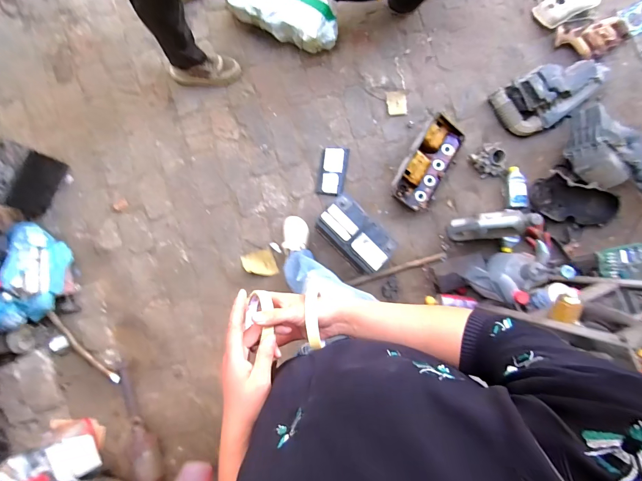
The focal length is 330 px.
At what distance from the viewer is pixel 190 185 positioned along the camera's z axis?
4.533ft

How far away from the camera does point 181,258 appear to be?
1.357 m

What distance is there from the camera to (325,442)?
0.815ft

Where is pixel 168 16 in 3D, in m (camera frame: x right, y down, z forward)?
(-0.494, -0.728, 1.062)

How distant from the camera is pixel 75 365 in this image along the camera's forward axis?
4.435ft

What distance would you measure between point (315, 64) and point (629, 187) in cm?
139.6

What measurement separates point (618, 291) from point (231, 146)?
4.787 ft

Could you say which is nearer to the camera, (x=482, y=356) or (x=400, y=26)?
(x=482, y=356)

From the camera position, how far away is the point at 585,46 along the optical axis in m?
1.404

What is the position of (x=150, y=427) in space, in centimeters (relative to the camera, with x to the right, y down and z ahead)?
(-67.0, 73.3, 128.2)

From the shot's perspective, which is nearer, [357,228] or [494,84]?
[357,228]

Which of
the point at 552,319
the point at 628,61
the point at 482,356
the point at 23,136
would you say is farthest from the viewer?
the point at 628,61

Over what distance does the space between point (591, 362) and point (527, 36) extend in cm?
181.3

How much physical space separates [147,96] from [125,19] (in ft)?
1.122

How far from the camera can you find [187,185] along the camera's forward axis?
1.381 meters

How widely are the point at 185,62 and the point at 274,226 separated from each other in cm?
72.7

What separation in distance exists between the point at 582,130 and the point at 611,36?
510 mm

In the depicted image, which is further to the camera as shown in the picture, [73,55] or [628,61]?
[628,61]

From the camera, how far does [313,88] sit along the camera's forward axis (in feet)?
4.654

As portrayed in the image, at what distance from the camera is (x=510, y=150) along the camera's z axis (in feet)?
4.790

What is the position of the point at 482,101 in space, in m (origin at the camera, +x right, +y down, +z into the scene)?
(0.707, -0.609, 1.433)

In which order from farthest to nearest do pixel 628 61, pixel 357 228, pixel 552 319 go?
pixel 628 61
pixel 357 228
pixel 552 319

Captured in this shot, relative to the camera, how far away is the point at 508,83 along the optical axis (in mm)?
1367
